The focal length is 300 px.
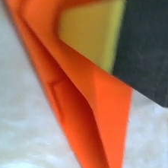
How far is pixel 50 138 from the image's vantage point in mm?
171

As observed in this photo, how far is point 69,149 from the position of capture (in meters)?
0.18

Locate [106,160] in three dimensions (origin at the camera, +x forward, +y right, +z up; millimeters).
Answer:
(193, 15, -49)

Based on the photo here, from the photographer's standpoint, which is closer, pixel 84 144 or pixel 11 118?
pixel 11 118

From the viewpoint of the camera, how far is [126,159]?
8.33 inches

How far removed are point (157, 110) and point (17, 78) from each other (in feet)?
0.40

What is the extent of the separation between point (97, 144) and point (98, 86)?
37mm

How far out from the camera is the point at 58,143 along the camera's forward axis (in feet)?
0.57

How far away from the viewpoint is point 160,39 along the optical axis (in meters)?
0.14

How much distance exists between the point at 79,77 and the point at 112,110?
0.119 ft

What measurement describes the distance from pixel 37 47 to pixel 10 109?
0.115 ft

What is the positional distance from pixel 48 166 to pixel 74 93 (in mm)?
44

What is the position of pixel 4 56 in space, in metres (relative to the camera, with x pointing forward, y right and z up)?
(0.155, -0.038, 0.013)

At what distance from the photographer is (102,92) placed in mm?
190

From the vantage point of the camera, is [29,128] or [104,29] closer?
[104,29]

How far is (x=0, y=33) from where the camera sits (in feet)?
0.50

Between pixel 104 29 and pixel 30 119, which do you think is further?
pixel 30 119

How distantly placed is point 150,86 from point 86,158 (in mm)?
70

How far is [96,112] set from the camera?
18.6cm

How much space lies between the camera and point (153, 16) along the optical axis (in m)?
0.14

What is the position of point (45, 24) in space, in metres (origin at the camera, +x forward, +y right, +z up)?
(0.163, -0.020, 0.031)

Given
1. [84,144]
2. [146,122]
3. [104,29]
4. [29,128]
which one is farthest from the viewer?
[146,122]

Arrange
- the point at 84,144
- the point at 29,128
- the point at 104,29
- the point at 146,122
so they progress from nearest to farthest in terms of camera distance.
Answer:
the point at 104,29 < the point at 29,128 < the point at 84,144 < the point at 146,122
